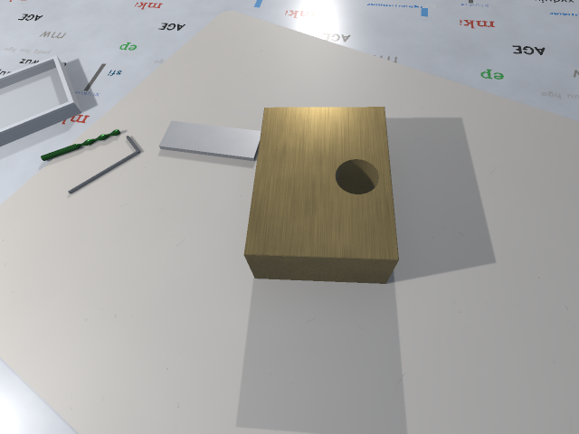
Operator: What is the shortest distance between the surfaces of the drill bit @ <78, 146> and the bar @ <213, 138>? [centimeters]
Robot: about 5.1 centimetres
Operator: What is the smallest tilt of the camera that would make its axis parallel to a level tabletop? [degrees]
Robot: about 61°
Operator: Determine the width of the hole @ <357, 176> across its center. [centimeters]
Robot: about 3.2 centimetres
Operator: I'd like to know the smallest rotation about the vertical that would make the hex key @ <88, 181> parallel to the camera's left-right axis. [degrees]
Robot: about 39°
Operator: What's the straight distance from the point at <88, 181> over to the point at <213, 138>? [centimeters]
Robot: about 12.7 centimetres
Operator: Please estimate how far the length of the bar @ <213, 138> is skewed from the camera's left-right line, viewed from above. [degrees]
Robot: about 12°
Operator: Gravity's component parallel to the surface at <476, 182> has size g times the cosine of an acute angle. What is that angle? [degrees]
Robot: about 90°
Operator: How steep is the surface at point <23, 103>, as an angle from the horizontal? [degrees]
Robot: about 0°
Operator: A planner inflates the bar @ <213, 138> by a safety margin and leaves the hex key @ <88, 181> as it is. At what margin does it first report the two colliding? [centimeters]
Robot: about 2.0 centimetres
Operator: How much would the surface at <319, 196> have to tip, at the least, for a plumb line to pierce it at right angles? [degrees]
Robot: about 0°
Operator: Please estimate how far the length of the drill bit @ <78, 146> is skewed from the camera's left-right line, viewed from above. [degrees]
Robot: about 24°
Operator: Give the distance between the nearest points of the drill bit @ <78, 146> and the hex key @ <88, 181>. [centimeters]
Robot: about 1.0 centimetres
